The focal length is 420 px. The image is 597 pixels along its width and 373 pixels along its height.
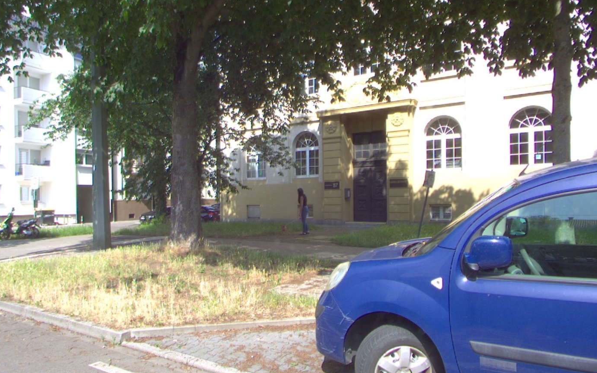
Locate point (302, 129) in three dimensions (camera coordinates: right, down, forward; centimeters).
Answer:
(13, -286, 2246)

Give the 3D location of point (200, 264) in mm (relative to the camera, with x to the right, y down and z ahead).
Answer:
(-1980, 1507, 8284)

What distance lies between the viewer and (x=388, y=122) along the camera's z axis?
64.8 feet

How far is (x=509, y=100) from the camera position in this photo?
17.8 metres

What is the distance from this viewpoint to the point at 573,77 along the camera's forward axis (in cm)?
624

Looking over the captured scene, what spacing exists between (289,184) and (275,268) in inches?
575

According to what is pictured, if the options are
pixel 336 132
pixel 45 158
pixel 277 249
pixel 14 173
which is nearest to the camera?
pixel 277 249

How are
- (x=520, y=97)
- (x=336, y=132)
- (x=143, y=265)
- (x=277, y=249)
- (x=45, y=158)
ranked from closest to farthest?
(x=143, y=265)
(x=277, y=249)
(x=520, y=97)
(x=336, y=132)
(x=45, y=158)

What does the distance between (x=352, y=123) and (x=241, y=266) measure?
47.0 ft

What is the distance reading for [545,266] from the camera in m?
2.72

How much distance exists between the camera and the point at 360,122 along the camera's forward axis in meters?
21.1

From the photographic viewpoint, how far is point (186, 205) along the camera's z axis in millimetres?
9650

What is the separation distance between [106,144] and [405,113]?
1287 cm

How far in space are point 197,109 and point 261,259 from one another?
3.78 metres

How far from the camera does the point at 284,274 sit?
7.73 m

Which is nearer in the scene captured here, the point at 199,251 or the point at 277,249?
the point at 199,251

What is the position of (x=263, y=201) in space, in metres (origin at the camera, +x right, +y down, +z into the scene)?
(-1.98, 0.80, 23.35)

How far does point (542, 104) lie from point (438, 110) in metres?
3.81

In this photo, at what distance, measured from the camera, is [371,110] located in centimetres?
1984

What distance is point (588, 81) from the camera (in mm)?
8207

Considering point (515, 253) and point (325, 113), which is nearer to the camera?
point (515, 253)

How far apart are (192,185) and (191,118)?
1521 mm

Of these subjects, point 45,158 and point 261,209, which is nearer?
point 261,209
